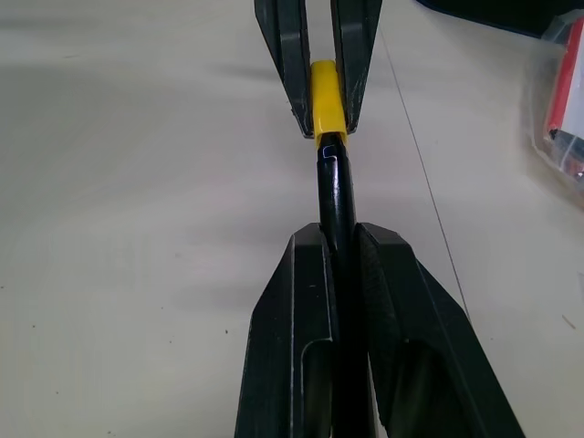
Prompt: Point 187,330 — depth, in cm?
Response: 18.9

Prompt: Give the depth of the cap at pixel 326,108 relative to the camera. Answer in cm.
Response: 10.5

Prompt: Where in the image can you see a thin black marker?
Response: 336,195

